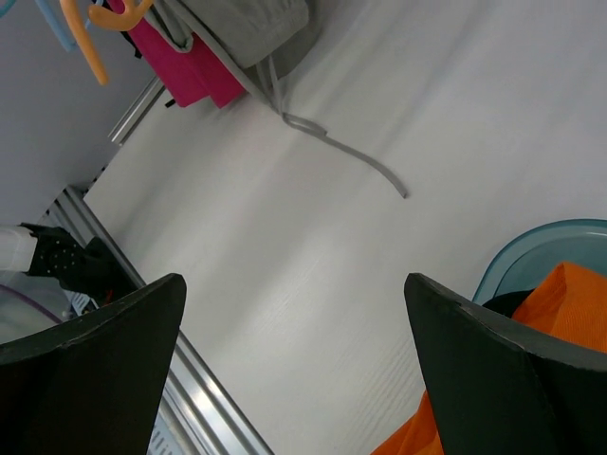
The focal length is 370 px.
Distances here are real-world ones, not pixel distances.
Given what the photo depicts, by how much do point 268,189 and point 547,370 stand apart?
1.684 feet

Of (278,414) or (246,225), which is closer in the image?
(278,414)

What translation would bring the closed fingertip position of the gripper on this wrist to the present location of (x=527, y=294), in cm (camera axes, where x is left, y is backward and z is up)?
(-18.6, -14.9, -3.1)

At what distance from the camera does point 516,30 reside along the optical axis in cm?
47.4

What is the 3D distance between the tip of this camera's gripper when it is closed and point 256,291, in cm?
37.1

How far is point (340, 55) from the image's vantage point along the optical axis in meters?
0.592

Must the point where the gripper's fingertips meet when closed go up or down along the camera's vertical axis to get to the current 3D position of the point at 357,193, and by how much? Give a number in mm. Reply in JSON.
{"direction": "up", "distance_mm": 69}

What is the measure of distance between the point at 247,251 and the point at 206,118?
0.975ft

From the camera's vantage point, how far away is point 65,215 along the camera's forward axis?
2.543ft

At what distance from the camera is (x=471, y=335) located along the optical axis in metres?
0.093

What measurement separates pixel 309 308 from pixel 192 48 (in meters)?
0.401

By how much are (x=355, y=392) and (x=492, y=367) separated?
0.358 m

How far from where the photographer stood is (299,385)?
0.439 meters

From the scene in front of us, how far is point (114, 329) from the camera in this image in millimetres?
93

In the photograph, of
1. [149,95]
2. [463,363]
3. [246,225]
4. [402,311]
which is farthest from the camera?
[149,95]

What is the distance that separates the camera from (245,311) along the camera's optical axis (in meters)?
0.507

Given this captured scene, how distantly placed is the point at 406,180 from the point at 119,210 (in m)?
0.540

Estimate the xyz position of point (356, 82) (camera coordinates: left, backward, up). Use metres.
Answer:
(-0.080, -0.559, 0.223)

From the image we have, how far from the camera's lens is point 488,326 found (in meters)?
0.091

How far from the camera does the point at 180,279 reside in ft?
0.479

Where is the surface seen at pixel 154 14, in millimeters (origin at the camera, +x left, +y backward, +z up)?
(188, -462, 272)

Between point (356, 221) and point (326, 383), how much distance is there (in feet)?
0.656

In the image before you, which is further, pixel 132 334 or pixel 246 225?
pixel 246 225

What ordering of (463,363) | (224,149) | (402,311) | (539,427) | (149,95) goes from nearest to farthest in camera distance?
(539,427)
(463,363)
(402,311)
(224,149)
(149,95)

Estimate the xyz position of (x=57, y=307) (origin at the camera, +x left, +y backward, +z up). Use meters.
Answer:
(0.460, -0.688, -0.144)

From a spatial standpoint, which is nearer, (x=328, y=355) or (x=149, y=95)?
(x=328, y=355)

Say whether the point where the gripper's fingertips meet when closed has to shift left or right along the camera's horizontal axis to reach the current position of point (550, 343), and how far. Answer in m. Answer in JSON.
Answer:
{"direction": "right", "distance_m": 0.058}
